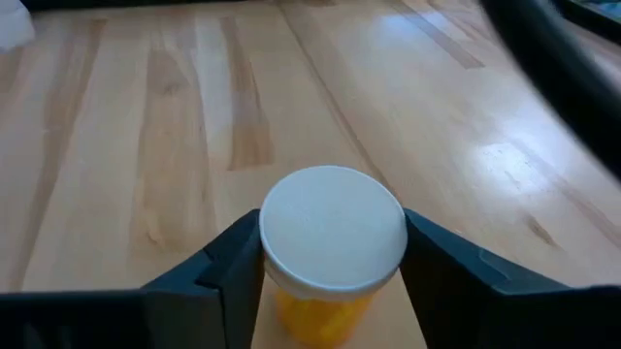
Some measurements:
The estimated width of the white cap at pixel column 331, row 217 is 4.1 centimeters.
